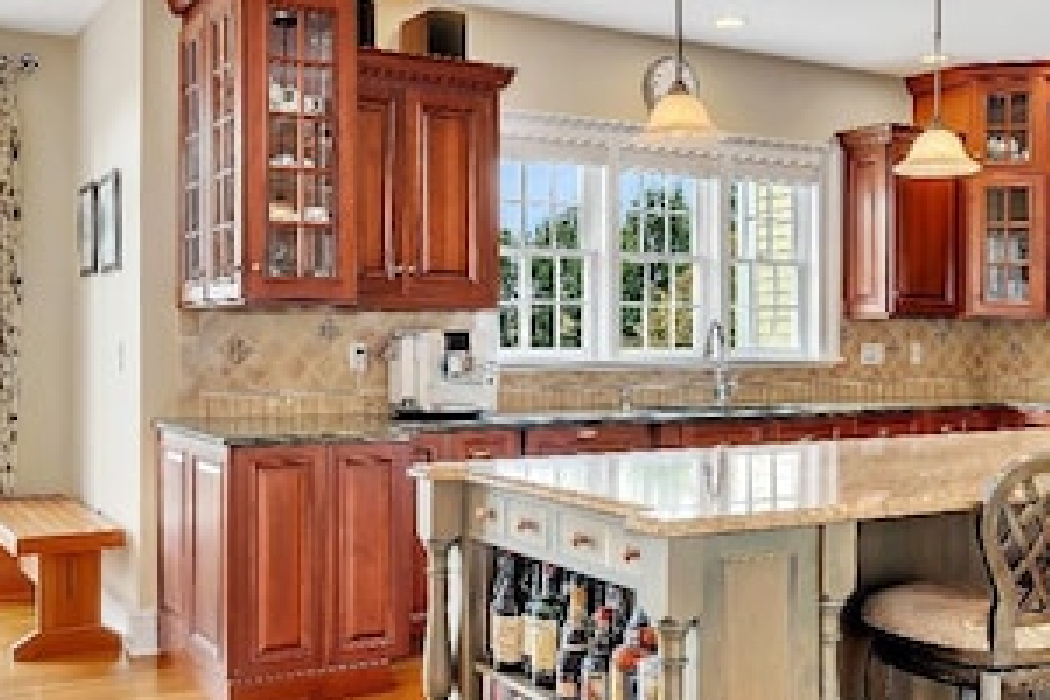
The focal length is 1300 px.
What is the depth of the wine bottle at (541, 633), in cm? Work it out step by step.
Edge pixels: (544, 564), (540, 686)
Real size ~ 28.7 cm
Size in the image = sqrt((544 - 540)**2 + (686 - 564)**2) = 122 px
Depth = focal length * real size / size in the image = 1300 * 28.7 / 122 = 305.8 cm
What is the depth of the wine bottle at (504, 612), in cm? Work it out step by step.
Edge pixels: (506, 553), (506, 670)
Real size ~ 28.4 cm
Size in the image = 670 - 553 = 117 px
Depth = focal length * real size / size in the image = 1300 * 28.4 / 117 = 315.6 cm
